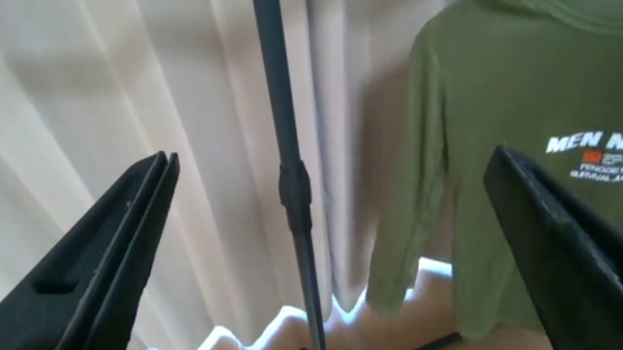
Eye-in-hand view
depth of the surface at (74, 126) 56.0 centimeters
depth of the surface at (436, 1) 60.3 centimeters
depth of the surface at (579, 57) 35.2 centimeters
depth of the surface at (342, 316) 118.9 centimeters
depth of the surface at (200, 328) 100.4 centimeters
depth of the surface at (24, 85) 49.8 centimeters
